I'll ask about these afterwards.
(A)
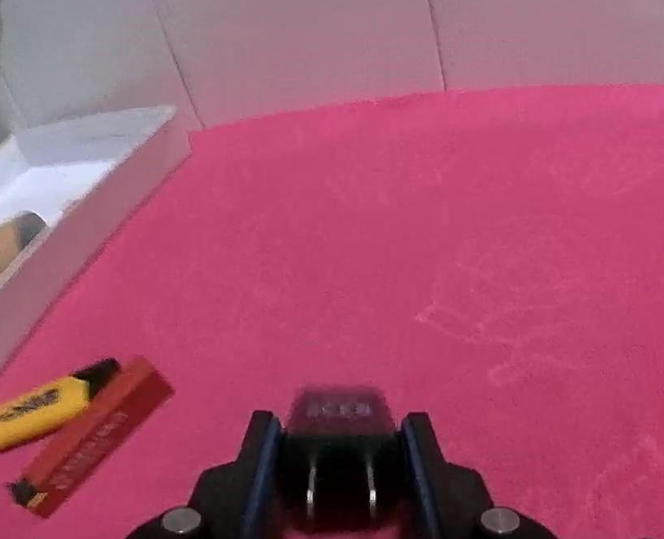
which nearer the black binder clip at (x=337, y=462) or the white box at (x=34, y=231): the black binder clip
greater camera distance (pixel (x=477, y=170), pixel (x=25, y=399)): pixel (x=477, y=170)
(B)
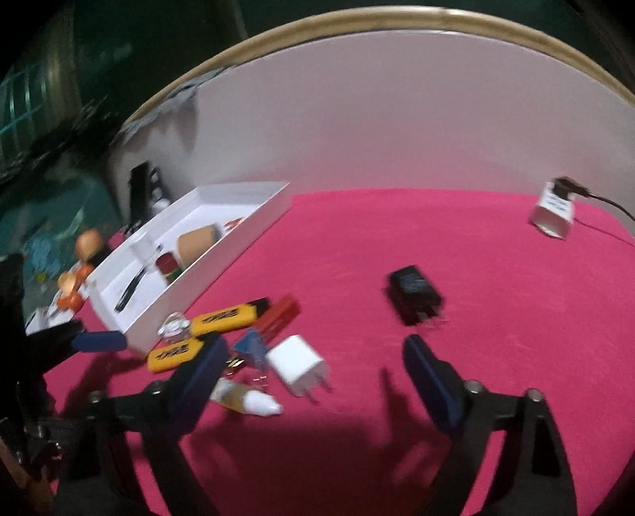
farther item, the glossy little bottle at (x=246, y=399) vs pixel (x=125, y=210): pixel (x=125, y=210)
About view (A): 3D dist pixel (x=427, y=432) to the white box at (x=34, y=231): 258 millimeters
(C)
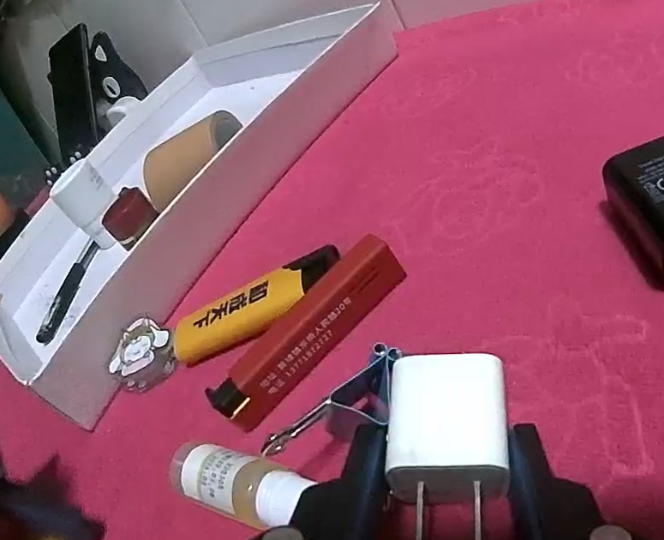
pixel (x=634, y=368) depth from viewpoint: 115 millimeters
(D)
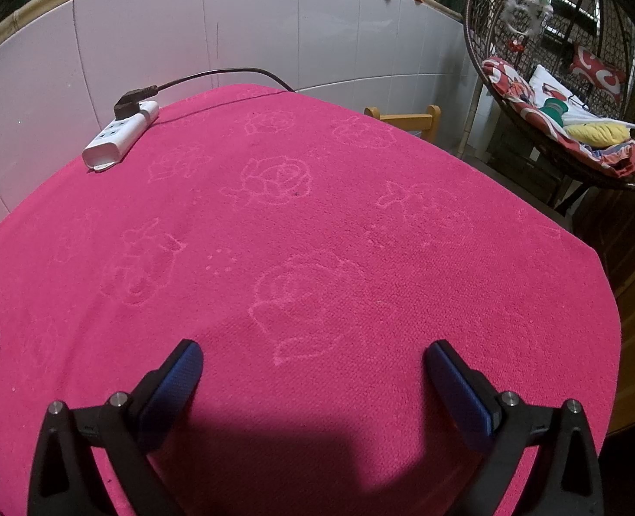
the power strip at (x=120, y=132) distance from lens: 206 millimeters
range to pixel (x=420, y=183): 183 millimeters
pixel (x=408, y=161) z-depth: 200 millimeters
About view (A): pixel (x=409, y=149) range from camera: 279 millimeters
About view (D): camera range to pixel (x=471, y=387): 73 millimeters
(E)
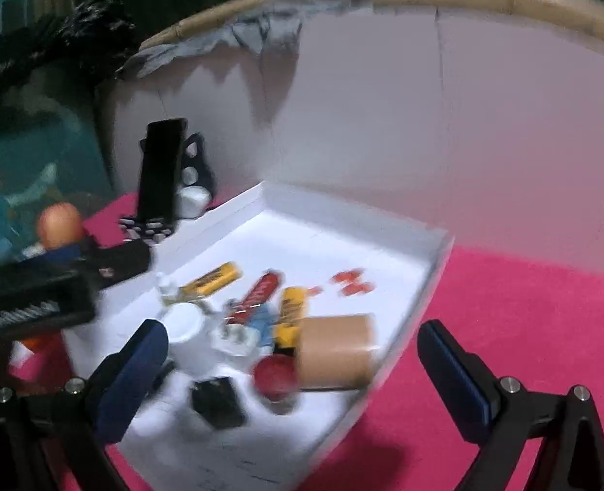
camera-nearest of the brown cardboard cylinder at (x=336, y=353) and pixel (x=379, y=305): the brown cardboard cylinder at (x=336, y=353)
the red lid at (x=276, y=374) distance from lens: 172 millimeters
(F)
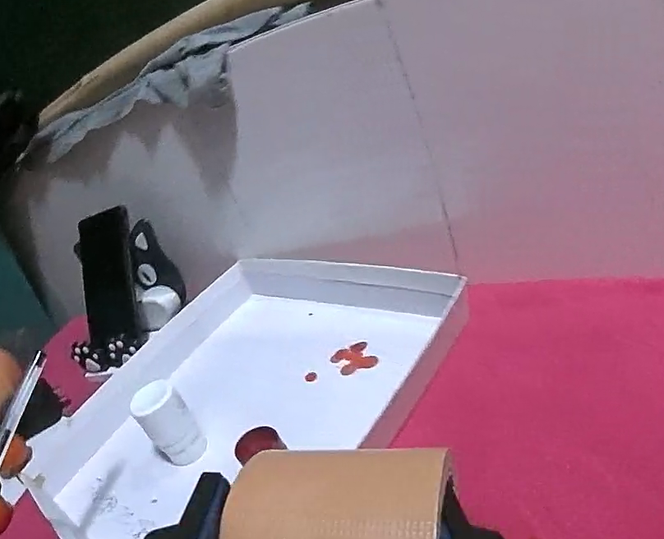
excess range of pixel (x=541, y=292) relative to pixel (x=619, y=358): 86 millimeters
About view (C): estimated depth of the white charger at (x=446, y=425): 108 millimeters
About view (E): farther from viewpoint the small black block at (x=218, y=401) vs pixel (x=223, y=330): pixel (x=223, y=330)
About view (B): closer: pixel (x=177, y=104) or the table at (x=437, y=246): the table at (x=437, y=246)
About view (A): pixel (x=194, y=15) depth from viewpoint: 326 millimeters
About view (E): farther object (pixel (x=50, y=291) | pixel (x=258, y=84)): pixel (x=258, y=84)
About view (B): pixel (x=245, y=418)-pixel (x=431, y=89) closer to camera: pixel (x=245, y=418)
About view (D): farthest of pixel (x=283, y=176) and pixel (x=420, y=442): pixel (x=283, y=176)
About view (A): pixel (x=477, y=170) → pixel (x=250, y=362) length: 147 millimeters
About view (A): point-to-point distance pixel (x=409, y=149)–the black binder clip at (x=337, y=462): 210 millimeters
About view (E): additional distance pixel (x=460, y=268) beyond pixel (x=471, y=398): 213 millimeters
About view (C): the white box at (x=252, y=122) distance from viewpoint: 262 millimeters
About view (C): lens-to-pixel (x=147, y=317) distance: 229 millimeters
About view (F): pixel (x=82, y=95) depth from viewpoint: 493 millimeters
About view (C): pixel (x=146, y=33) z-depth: 487 millimeters
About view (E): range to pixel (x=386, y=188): 317 millimeters
